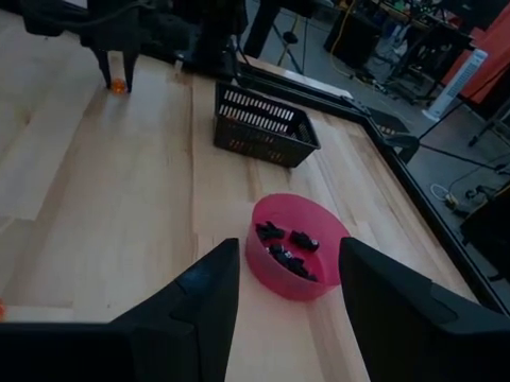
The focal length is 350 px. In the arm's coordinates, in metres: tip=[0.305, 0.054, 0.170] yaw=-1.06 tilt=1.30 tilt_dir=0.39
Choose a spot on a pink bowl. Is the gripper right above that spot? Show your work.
Pink bowl: at (290, 211)
Spot straight below the gripper: below the image
Error right in the image: about 0.094 m
Error up in the image: about 0.226 m
Image right, in the arm's axes = (cos(yaw), sin(yaw)) = (cos(-1.06), sin(-1.06)) = (0.489, -0.872)
Image up, in the arm's axes = (-sin(yaw), cos(yaw)) = (0.872, 0.489)
Move = error right * image right + error up * image up = 0.094 * (0.489, -0.872) + 0.226 * (0.872, 0.489) = (0.243, 0.029) m
Target = tip + move = (0.305, 0.054) + (0.243, 0.029) = (0.548, 0.083) m
Distance to move = sqrt(0.243^2 + 0.029^2) = 0.245 m
Lined up (within 0.02 m)? 0.245 >= 0.02, so no
